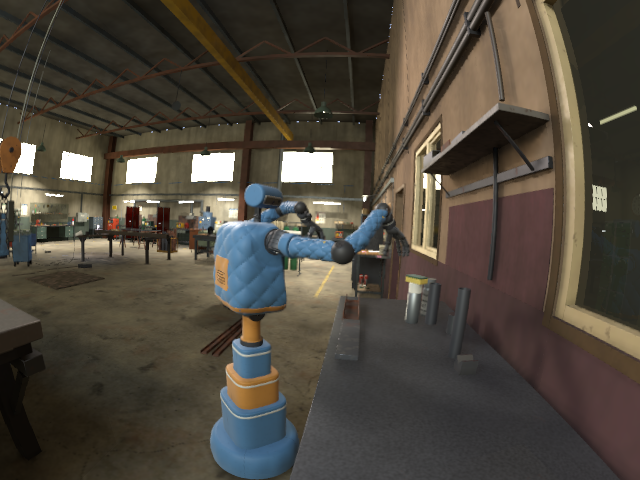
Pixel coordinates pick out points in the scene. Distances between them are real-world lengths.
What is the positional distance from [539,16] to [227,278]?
66.65 inches

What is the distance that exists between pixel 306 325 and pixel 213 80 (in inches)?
334.87

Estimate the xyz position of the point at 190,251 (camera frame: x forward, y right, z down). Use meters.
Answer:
(11.971, -5.497, 0.488)

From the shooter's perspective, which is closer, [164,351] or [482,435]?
[482,435]

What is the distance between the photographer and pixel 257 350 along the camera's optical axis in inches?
58.46

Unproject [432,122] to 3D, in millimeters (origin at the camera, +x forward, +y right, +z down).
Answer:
(2366, 982, -1025)

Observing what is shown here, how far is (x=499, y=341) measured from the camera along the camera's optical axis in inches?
40.17

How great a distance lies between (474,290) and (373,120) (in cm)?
1260.2

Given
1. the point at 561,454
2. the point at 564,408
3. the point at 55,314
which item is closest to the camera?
the point at 561,454

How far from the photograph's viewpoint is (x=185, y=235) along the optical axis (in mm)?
14402

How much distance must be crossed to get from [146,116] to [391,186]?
12.447 m

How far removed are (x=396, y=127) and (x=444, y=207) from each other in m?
3.522

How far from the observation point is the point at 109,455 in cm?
121.7

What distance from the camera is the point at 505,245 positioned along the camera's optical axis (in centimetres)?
106.0

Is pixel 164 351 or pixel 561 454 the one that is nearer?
pixel 561 454

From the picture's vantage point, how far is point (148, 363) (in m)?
2.542

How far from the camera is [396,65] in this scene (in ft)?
15.894

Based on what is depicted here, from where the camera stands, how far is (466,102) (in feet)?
4.920

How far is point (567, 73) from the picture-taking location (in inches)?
23.80

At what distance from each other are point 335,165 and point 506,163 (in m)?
12.595

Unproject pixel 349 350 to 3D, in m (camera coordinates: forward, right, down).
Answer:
(1.005, 0.104, 0.388)

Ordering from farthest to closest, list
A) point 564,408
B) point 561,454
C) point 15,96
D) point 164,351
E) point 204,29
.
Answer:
point 15,96 → point 204,29 → point 164,351 → point 564,408 → point 561,454

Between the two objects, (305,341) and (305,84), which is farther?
(305,84)
